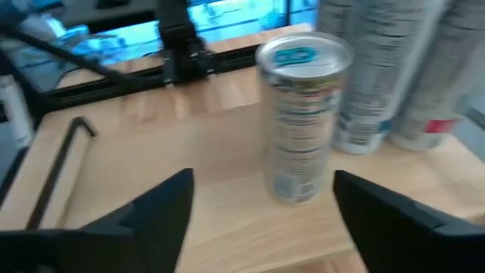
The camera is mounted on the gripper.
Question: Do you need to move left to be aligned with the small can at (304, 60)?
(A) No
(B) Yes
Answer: A

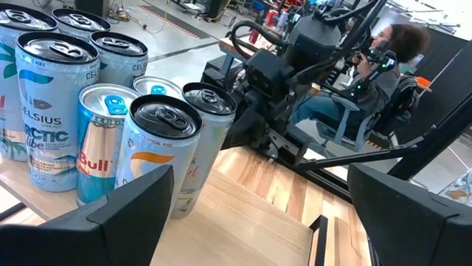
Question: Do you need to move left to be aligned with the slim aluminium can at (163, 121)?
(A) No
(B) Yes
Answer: B

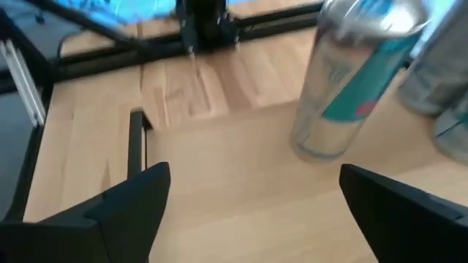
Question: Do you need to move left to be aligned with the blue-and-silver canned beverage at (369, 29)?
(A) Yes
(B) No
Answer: B

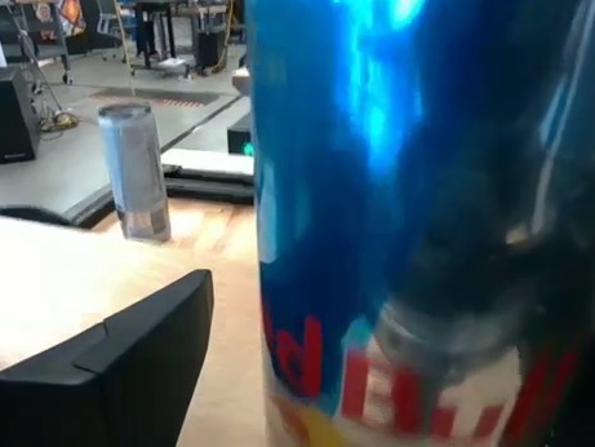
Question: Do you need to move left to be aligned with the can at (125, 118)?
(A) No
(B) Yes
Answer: B

